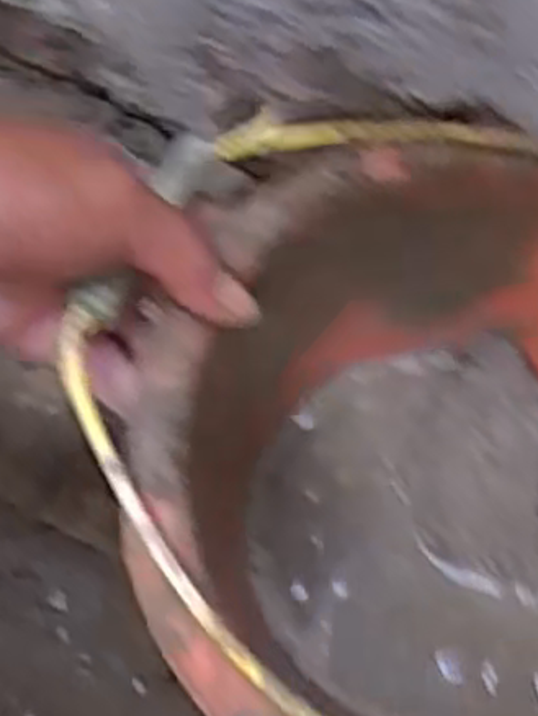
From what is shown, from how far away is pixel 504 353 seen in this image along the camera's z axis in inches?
20.97

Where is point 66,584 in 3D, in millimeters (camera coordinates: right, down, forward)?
(-111, 125, 604)

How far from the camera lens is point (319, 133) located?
0.416m

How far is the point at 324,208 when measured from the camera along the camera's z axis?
16.57 inches

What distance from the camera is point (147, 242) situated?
1.210 feet

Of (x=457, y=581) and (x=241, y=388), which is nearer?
(x=241, y=388)

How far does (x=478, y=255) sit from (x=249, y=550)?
18.2 centimetres

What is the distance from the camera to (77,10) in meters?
0.660

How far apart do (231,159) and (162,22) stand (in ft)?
0.771

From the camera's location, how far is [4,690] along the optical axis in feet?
1.928

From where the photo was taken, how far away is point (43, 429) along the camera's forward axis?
637 millimetres

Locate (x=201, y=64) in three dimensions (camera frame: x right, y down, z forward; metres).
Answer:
(-0.038, -0.173, 0.629)

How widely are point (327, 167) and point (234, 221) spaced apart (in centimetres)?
4.3

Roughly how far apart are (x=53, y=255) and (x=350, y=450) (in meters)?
0.234

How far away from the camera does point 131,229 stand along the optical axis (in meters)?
0.366

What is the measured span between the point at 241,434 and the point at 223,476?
0.022 m

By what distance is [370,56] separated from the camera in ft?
1.764

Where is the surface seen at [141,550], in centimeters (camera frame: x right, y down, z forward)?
(-4.2, 6.4, 36.1)

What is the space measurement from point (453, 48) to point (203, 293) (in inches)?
8.02
